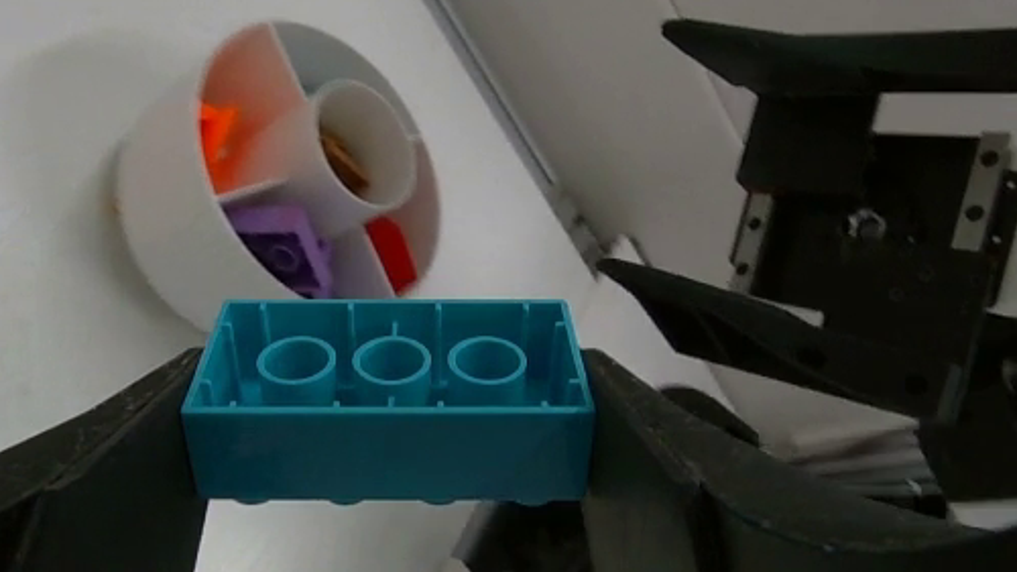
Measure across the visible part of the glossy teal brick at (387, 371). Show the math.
Actual size ≈ 3.5 cm
Edges: (387, 302), (387, 497)
Apparent size = 497 - 302 = 195 px
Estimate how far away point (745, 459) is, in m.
0.09
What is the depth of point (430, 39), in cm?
63.8
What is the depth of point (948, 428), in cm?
34.8
